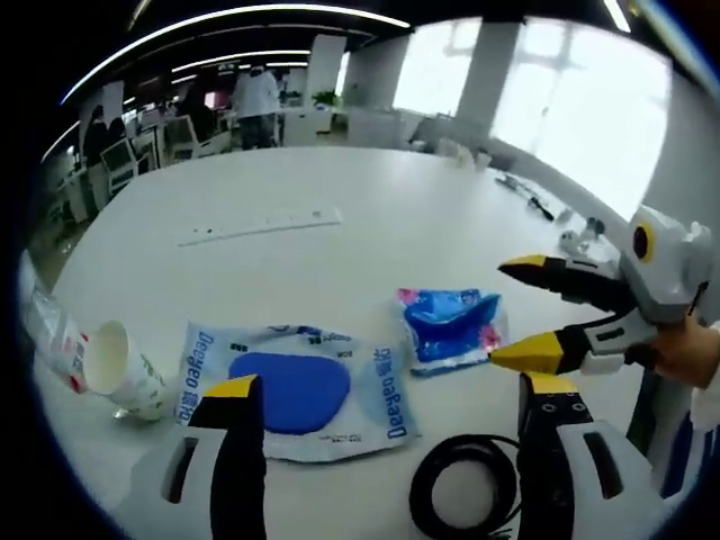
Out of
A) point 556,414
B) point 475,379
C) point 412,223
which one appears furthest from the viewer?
point 412,223

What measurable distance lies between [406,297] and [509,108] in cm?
269.6

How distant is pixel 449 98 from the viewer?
2.467m

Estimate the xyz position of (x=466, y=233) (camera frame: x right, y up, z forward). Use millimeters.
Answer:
(171, 91, 466)

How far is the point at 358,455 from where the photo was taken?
154 millimetres

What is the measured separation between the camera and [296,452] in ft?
0.446

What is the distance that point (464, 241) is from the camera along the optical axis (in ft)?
1.442

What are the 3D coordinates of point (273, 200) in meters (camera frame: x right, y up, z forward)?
(-0.219, 0.154, 0.425)

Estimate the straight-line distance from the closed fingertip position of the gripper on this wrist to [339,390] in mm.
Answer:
84

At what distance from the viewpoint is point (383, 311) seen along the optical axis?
275 millimetres

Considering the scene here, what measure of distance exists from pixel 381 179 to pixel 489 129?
233.3cm

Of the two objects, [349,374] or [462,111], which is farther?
[462,111]

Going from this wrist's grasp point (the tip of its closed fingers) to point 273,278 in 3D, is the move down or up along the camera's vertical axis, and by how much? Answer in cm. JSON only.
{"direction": "up", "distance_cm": 4.9}

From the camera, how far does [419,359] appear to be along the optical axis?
22.5cm

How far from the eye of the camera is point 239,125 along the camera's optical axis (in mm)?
1820

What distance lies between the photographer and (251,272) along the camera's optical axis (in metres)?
0.276

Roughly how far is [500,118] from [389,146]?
136.7cm

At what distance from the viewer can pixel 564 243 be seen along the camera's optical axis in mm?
572

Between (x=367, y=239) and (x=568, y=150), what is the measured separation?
7.463ft

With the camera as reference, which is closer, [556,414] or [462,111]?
[556,414]

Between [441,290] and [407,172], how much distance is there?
0.536 m

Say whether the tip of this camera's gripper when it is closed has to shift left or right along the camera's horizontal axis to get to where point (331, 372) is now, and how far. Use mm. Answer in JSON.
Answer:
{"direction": "left", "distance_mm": 43}

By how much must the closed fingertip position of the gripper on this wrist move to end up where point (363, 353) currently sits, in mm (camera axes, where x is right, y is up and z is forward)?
(-16, -22, 94)

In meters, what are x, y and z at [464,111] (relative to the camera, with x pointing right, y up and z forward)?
(0.989, 2.028, 2.283)

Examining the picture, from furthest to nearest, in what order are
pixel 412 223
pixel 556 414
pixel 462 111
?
pixel 462 111, pixel 412 223, pixel 556 414

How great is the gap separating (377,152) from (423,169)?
21.3 cm

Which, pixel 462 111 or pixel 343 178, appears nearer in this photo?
pixel 343 178
